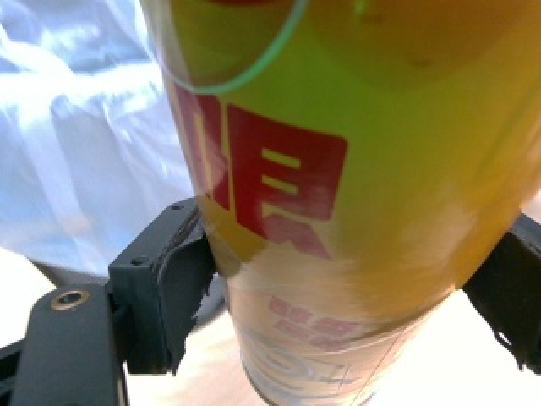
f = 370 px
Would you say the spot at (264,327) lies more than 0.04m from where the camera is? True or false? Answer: True.
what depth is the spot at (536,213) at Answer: Around 0.470m.
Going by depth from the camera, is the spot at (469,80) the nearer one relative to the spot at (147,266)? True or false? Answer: True.
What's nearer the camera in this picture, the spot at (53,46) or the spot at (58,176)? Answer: The spot at (58,176).
